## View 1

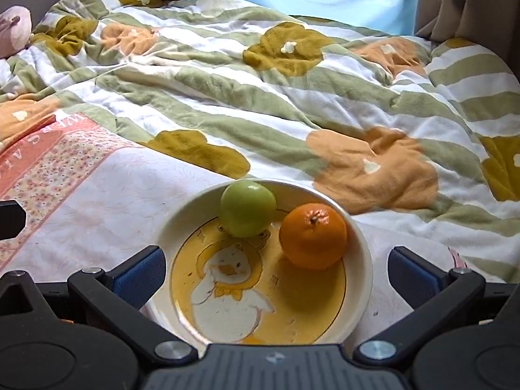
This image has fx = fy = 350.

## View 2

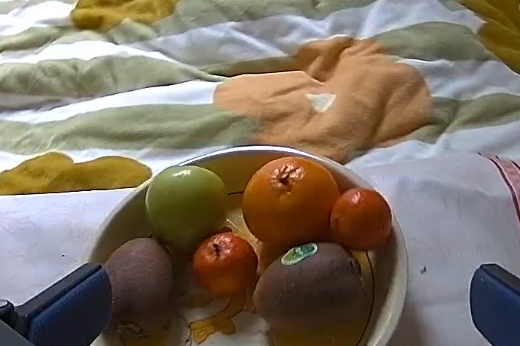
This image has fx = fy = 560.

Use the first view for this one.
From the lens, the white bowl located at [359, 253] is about 0.297 meters away.
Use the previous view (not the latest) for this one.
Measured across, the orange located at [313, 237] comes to 0.060 meters.
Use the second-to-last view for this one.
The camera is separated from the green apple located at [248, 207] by 0.317 meters.
